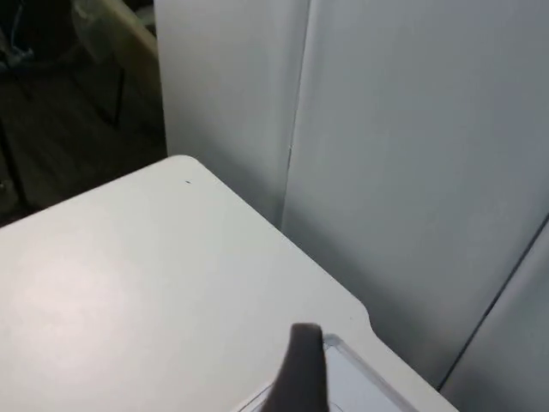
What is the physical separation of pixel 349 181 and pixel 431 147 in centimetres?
17.0

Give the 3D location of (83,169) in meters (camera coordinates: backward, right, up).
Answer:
(-2.158, -0.779, 0.212)

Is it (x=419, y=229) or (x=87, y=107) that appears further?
(x=87, y=107)

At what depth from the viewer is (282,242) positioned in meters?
0.90

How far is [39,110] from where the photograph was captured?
2405 millimetres

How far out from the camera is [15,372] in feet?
2.26

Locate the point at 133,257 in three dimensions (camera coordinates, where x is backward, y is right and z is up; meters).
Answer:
(-0.846, -0.227, -0.058)

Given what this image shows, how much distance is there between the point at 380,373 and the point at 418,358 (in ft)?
0.42

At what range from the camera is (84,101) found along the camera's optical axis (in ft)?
8.14

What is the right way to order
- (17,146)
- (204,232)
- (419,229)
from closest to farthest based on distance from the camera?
(419,229) < (204,232) < (17,146)

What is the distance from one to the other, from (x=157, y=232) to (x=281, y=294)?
241 millimetres

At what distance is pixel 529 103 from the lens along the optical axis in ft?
1.74

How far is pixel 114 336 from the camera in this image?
0.74 m

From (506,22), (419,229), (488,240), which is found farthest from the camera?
(419,229)

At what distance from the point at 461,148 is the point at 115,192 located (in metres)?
0.60

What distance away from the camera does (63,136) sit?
2.29 meters

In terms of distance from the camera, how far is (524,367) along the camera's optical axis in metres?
0.69

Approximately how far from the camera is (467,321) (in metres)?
0.73

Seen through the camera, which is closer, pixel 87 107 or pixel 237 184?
pixel 237 184

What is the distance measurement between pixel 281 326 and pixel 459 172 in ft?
1.11

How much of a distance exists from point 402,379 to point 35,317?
0.53 metres

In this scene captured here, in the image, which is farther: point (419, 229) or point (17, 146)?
point (17, 146)

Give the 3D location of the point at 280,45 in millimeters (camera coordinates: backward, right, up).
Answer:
(-779, 11, 260)
